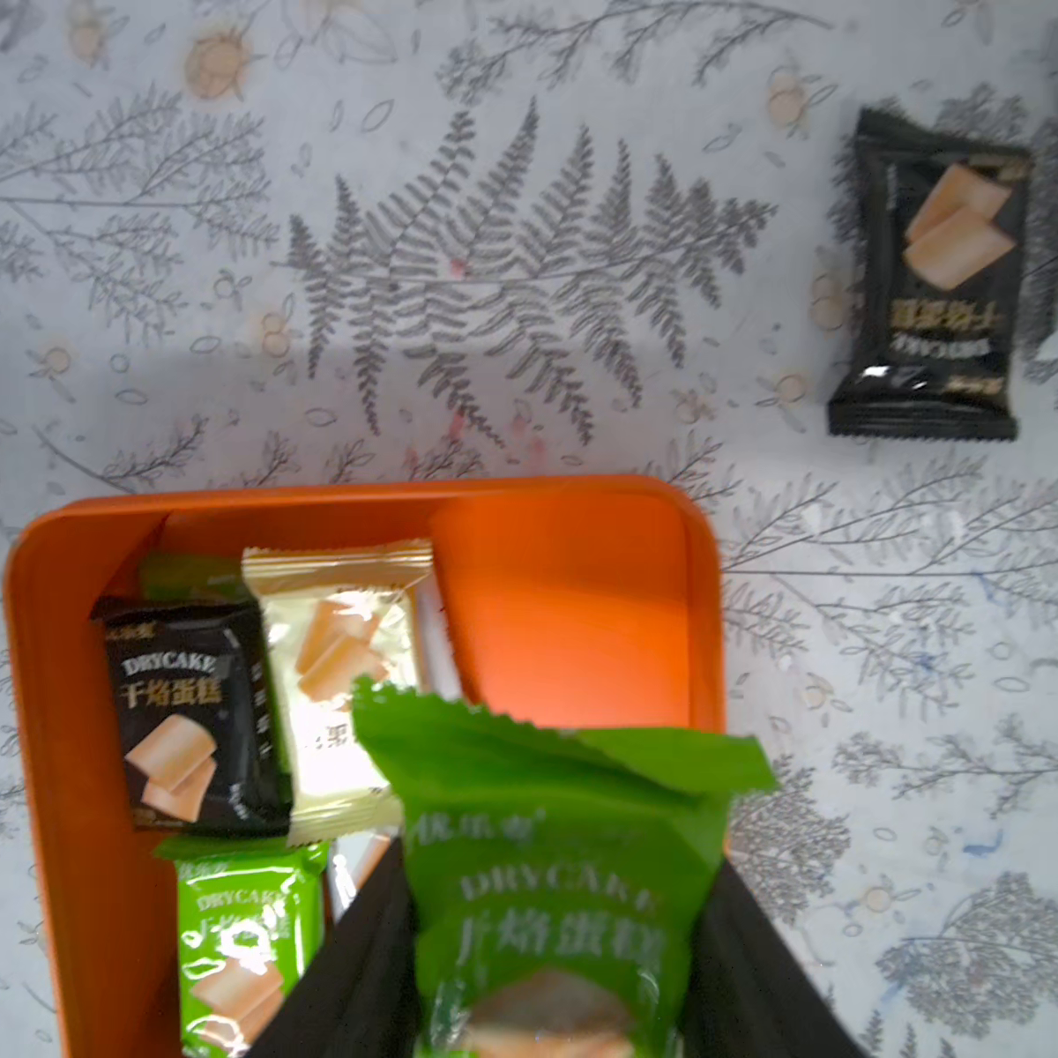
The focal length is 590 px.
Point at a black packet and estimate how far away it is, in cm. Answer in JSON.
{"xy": [927, 380], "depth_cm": 17.2}
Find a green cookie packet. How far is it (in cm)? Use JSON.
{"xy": [251, 890], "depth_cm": 18.5}
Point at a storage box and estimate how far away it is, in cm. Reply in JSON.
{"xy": [574, 563], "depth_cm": 19.6}
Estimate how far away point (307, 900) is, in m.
0.188
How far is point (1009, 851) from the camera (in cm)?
20.0
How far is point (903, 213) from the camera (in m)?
0.168
